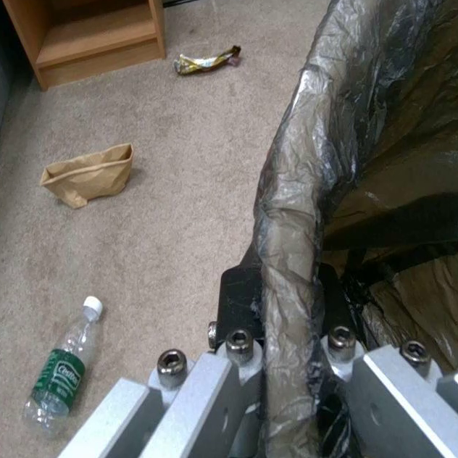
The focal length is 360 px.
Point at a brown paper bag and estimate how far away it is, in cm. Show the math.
Position in the image: (88, 175)
Edges: (49, 190), (131, 167)
Size in pixels = sqrt((131 - 49)**2 + (190 - 167)**2) = 85 px
Real size ~ 17.2 cm
Depth = focal length * real size / size in pixels = 360 * 17.2 / 85 = 72.8 cm
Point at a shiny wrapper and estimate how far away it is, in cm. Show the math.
Position in the image: (207, 61)
Edges: (174, 66), (237, 56)
Size in pixels = sqrt((237 - 174)**2 + (66 - 56)**2) = 64 px
Real size ~ 17.8 cm
Depth = focal length * real size / size in pixels = 360 * 17.8 / 64 = 100.1 cm
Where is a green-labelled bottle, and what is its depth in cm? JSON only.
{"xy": [61, 373], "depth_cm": 50.7}
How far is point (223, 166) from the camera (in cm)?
77.7
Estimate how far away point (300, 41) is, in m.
1.015
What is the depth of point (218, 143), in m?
0.820
